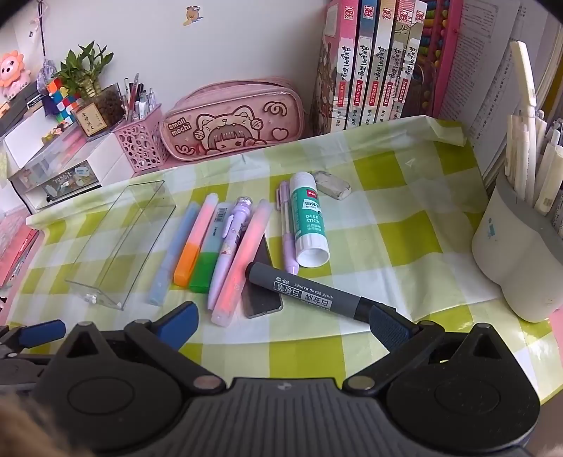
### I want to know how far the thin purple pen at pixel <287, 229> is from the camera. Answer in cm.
I'd say 26.0 centimetres.

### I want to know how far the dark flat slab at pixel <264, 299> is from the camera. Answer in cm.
I'd say 21.8 centimetres.

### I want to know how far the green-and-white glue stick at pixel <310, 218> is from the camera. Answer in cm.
I'd say 23.9 centimetres.

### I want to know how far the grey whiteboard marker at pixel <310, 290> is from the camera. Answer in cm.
I'd say 19.8 centimetres.

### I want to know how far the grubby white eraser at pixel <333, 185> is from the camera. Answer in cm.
I'd say 29.4 centimetres.

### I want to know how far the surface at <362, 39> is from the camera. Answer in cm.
I'd say 20.2 centimetres.

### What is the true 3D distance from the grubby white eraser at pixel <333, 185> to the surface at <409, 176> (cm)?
Straight line: 9.9 centimetres.

